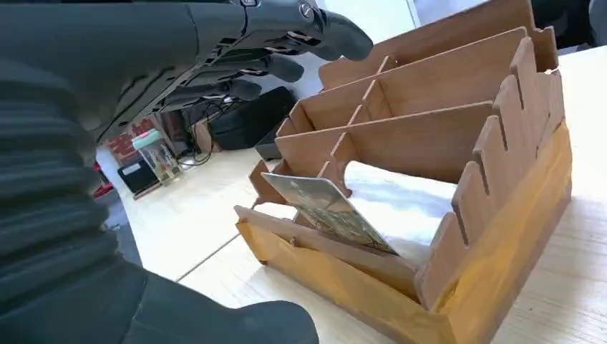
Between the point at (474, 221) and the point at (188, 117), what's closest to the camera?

Going with the point at (474, 221).

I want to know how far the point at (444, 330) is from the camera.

Looks like 13.2 centimeters.

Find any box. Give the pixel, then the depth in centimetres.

(500, 236), 15.1 centimeters

